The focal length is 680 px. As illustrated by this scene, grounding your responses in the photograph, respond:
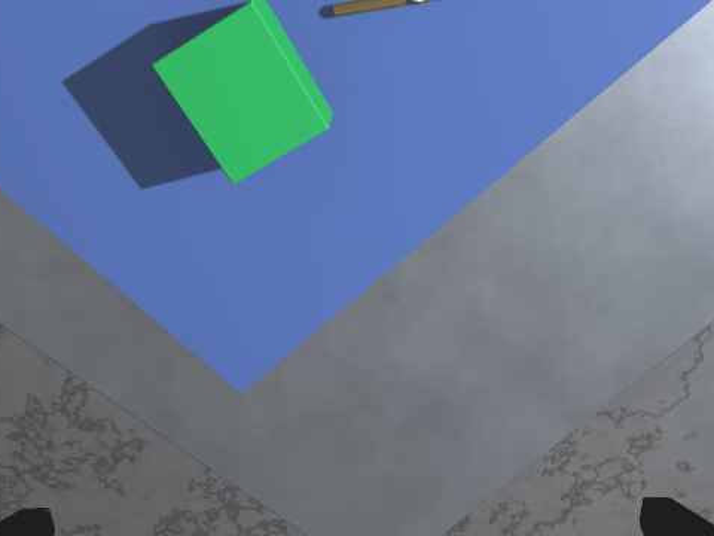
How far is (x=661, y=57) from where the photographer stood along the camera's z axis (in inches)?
10.11

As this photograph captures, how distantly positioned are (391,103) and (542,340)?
12.6 centimetres

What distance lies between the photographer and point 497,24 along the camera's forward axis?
0.25m

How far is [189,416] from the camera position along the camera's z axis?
1.060 ft

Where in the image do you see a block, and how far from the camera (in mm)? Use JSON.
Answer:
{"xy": [246, 90], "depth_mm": 232}

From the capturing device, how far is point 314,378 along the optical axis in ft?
1.03

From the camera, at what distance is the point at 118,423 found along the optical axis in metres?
1.12

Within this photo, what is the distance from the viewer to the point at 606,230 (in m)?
0.28

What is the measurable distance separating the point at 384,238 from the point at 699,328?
149 millimetres

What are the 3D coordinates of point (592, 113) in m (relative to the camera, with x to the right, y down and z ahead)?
(0.093, -0.061, 0.265)

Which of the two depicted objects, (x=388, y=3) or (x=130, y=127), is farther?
(x=130, y=127)

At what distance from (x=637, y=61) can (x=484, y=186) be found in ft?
0.24

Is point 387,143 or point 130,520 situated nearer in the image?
point 387,143

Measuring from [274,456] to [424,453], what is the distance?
7.3cm

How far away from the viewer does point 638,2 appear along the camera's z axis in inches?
9.80

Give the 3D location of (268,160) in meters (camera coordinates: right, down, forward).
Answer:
(-0.031, -0.038, 0.241)

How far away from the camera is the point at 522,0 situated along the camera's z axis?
0.818ft
